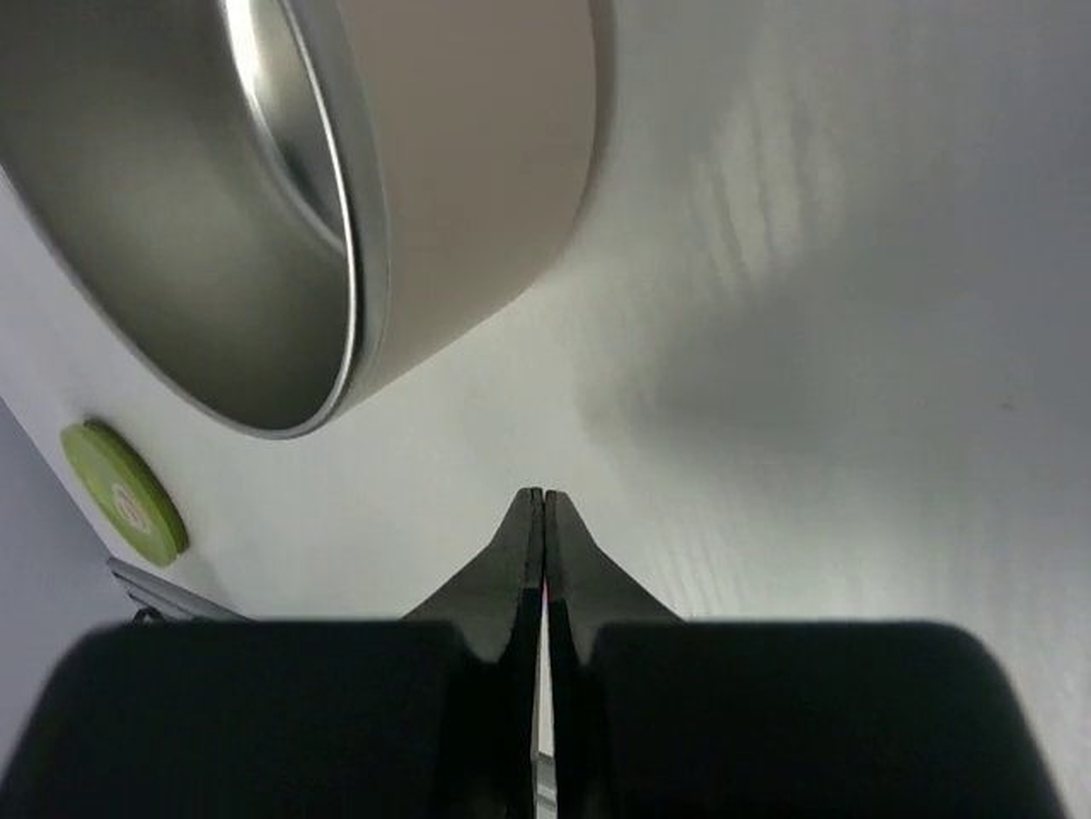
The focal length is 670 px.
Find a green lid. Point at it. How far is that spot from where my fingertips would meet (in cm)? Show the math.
Where the fingertips would meet: pixel (544, 503), depth ≈ 14.9 cm
Green lid: pixel (111, 470), depth ≈ 43.9 cm
Forward = object depth − fingertip depth = 43.9 − 14.9 = 29.0 cm
Right of the fingertips ≈ -29.1 cm
Down from the fingertips ≈ 1.6 cm
Straight-line distance = √(forward² + right² + down²) = √(29.0² + (-29.1)² + 1.6²) = 41.1 cm
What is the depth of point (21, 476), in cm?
63.0
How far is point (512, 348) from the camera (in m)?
0.171
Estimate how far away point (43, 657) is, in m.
0.653
